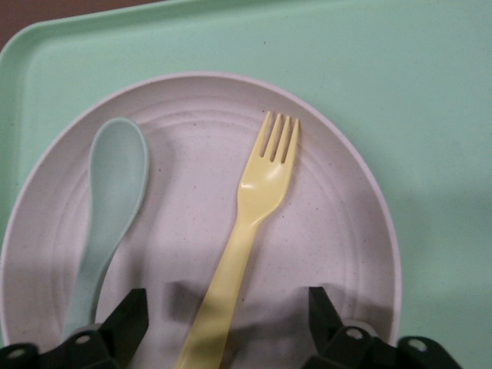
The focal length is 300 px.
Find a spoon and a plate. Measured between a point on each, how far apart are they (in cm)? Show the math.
Spoon: at (118, 161), depth ≈ 16.5 cm
Plate: at (330, 238), depth ≈ 15.5 cm
Gap in the image plane ≈ 12.2 cm
Depth gap = 16.5 - 15.5 = 1.0 cm
Distance = √(gap in the image plane² + depth gap²) = √(12.2² + 1.0²) = 12.2 cm
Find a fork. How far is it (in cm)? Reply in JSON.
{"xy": [265, 178], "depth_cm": 15.8}
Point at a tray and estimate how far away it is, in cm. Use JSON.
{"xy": [397, 72], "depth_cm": 16.8}
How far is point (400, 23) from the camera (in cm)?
17.2
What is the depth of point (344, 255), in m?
0.152
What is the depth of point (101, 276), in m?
0.153
